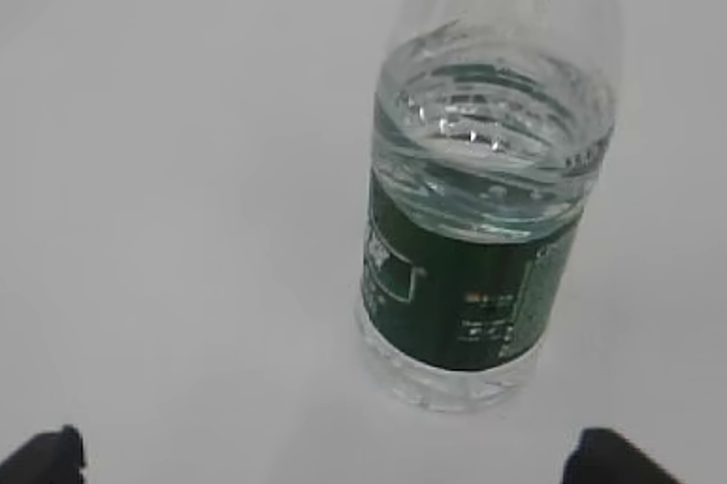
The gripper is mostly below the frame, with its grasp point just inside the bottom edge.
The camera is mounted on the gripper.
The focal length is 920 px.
(1) Does the end effector need a leftward or rightward shift to align with the bottle at 484,209?
Solution: right
(2) How far ahead of the fingertips is the bottle at 484,209, measured along the gripper's pointing direction, in cm? Leave out the unit.
Solution: 11
